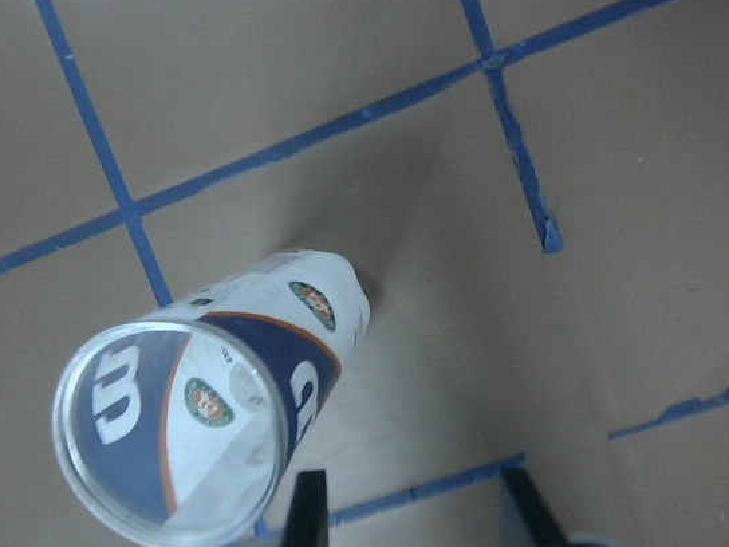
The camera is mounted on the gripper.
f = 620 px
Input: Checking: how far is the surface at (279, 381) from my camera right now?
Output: 20.2 centimetres
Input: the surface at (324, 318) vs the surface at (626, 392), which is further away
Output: the surface at (626, 392)
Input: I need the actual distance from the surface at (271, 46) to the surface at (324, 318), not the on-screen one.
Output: 19.4 centimetres
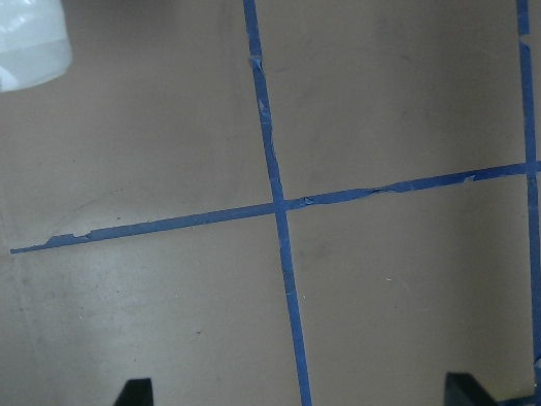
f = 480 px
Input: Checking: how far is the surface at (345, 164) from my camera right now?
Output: 43.6 centimetres
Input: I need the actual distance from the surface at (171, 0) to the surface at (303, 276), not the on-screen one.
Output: 27.1 centimetres
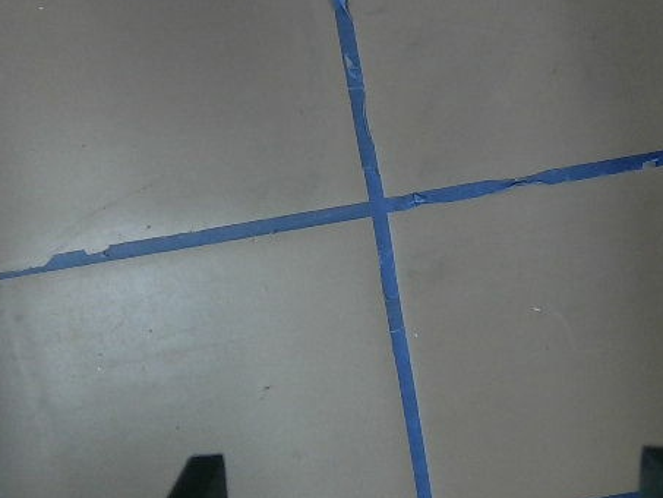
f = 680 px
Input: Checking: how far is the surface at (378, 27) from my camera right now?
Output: 40.8 centimetres
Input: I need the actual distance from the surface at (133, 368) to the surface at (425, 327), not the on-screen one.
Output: 19.6 centimetres
